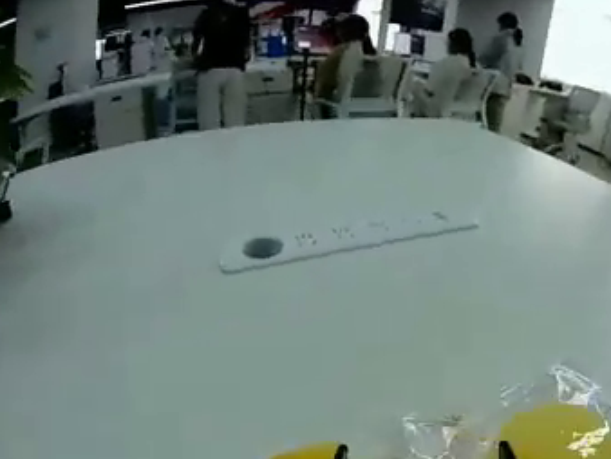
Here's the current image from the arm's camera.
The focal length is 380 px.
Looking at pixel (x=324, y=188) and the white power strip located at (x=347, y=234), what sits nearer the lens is the white power strip located at (x=347, y=234).
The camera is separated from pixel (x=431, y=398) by 21.4 cm.
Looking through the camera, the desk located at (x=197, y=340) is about 27.4 cm away.
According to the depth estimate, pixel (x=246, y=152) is 70.4 cm from the camera.
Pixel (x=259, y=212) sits 46.9 cm from the camera.
